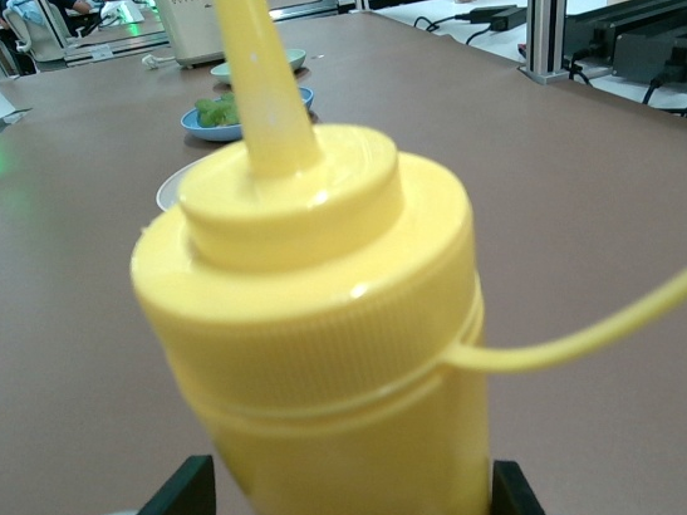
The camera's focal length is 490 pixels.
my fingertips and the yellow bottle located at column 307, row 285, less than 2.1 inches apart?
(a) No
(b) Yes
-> a
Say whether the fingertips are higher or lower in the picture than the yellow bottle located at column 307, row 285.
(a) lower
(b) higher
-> a
